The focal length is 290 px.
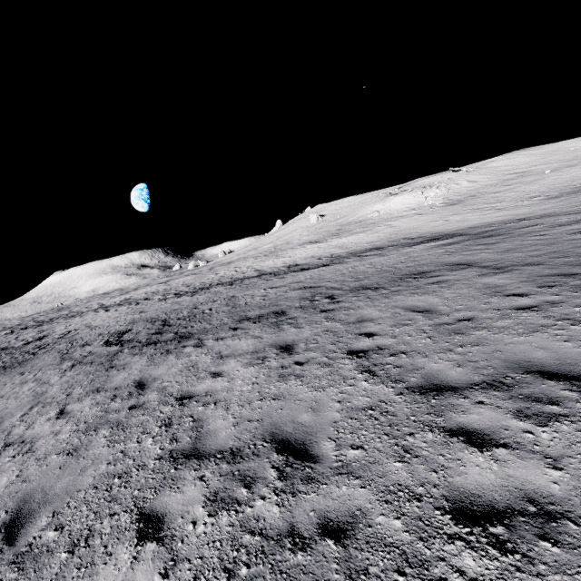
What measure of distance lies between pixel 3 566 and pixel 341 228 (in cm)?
4932

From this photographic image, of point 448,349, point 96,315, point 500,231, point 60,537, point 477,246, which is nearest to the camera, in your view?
point 60,537

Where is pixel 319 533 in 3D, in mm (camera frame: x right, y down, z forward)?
(289, 2457, 2939)

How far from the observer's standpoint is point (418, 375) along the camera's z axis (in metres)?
5.23

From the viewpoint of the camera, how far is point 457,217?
104 feet

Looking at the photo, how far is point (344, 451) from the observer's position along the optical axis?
3910 millimetres

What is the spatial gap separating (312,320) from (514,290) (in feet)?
19.4

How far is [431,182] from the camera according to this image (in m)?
52.9

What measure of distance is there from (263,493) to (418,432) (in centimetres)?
216

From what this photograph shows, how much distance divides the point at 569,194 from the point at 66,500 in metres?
38.4

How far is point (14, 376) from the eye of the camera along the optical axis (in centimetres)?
1327

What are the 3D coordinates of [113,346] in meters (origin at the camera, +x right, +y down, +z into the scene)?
(-8.62, 2.73, 14.19)

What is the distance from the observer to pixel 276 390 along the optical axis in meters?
5.99

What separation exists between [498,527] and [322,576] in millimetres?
1622

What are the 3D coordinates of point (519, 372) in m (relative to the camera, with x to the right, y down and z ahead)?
(3.62, 1.30, 4.59)

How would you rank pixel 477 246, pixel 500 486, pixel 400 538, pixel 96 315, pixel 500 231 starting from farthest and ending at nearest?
pixel 96 315 > pixel 500 231 > pixel 477 246 > pixel 500 486 > pixel 400 538

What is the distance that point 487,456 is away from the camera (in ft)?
10.8

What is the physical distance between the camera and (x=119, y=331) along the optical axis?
1789 cm

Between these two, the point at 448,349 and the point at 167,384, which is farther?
the point at 167,384

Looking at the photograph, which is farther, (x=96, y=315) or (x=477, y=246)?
(x=96, y=315)

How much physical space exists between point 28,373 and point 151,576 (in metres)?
14.6

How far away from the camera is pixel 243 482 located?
3834mm

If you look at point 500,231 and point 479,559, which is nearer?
point 479,559
